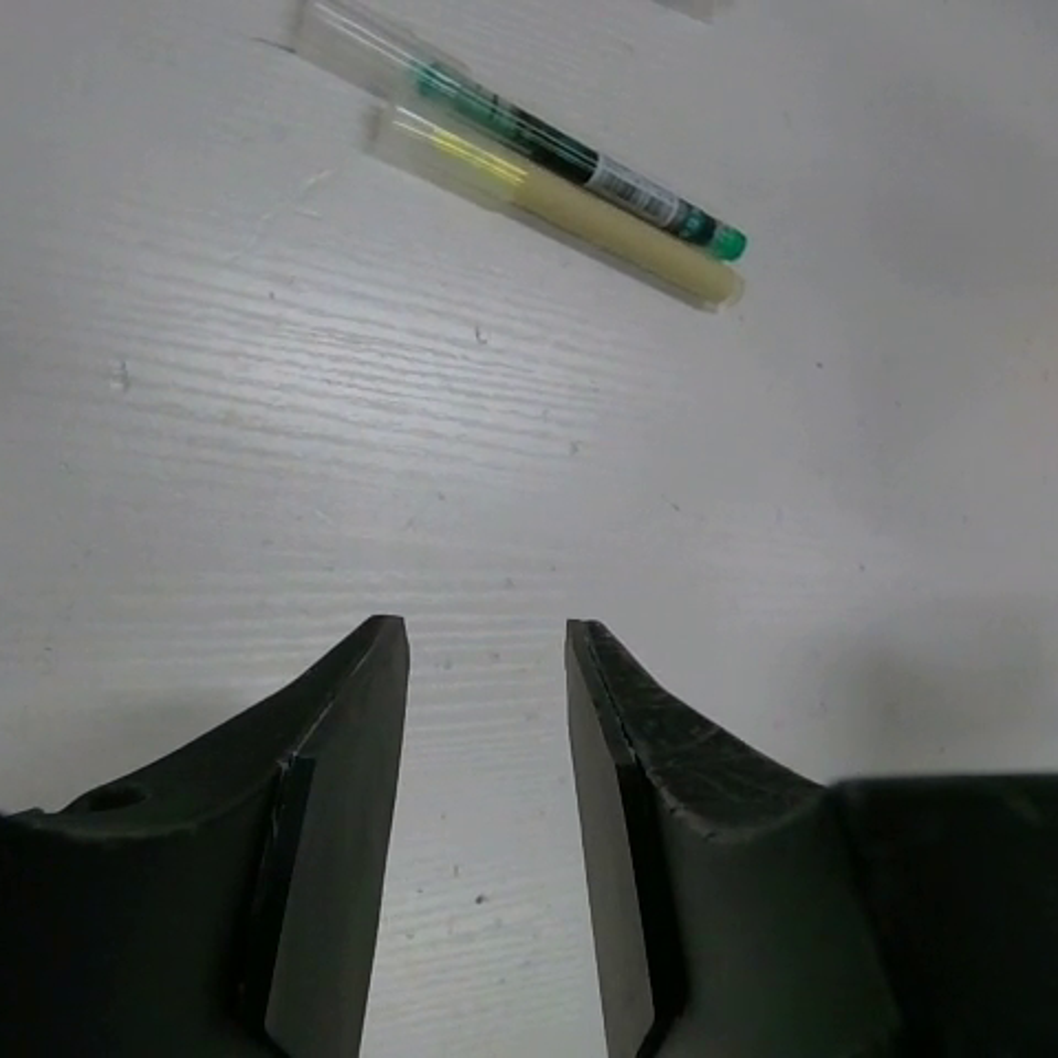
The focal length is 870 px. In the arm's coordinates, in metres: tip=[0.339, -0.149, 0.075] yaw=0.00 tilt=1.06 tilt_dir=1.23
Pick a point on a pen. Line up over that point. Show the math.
Pen: pixel (342, 38)
Where the gripper would land: (352, 628)
Error right in the image: about -0.006 m
Error up in the image: about 0.144 m
Image right, in the arm's axes = (cos(yaw), sin(yaw)) = (cos(0.00), sin(0.00)) = (1.000, 0.000)
Image up, in the arm's axes = (-sin(yaw), cos(yaw)) = (0.000, 1.000)
Move = error right * image right + error up * image up = -0.006 * (1.000, 0.000) + 0.144 * (0.000, 1.000) = (-0.006, 0.144) m
New position = tip + move = (0.339, -0.149) + (-0.006, 0.144) = (0.333, -0.005) m
Distance to move = sqrt((-0.006)^2 + 0.144^2) = 0.144 m
Lined up before moving (within 0.02 m)? 0.144 >= 0.02, so no
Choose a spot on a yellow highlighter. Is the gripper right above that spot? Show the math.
Yellow highlighter: pixel (426, 142)
Where the gripper would land: (352, 628)
Error right in the image: about 0.016 m
Error up in the image: about 0.123 m
Image right, in the arm's axes = (cos(yaw), sin(yaw)) = (cos(0.00), sin(0.00)) = (1.000, 0.000)
Image up, in the arm's axes = (-sin(yaw), cos(yaw)) = (0.000, 1.000)
Move = error right * image right + error up * image up = 0.016 * (1.000, 0.000) + 0.123 * (0.000, 1.000) = (0.016, 0.123) m
New position = tip + move = (0.339, -0.149) + (0.016, 0.123) = (0.355, -0.026) m
Distance to move = sqrt(0.016^2 + 0.123^2) = 0.124 m
Lined up (within 0.02 m)? 0.124 >= 0.02, so no
